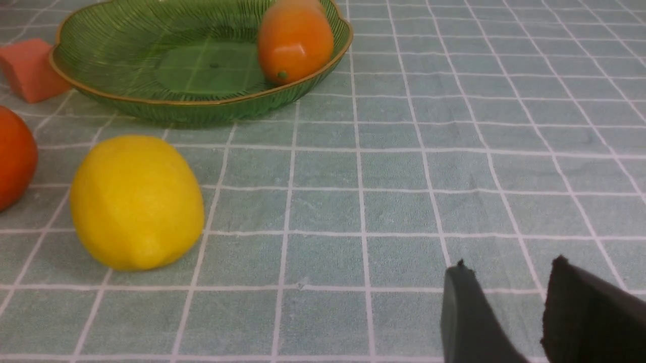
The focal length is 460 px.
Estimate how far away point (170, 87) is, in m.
0.41
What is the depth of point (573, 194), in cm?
31.4
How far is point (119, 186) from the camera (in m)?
0.23
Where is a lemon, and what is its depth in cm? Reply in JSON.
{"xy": [135, 193], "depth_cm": 23.2}
